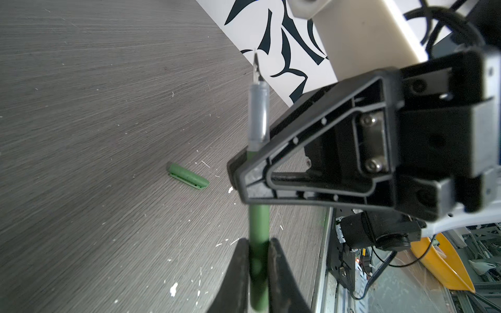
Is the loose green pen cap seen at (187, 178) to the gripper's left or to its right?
left
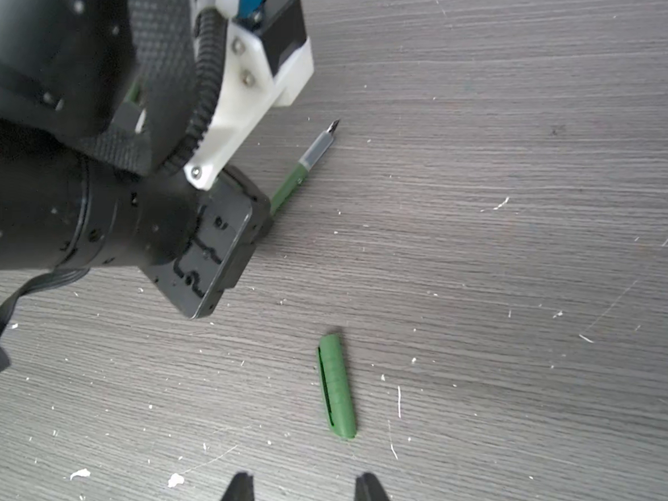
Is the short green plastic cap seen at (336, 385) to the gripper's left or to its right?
right
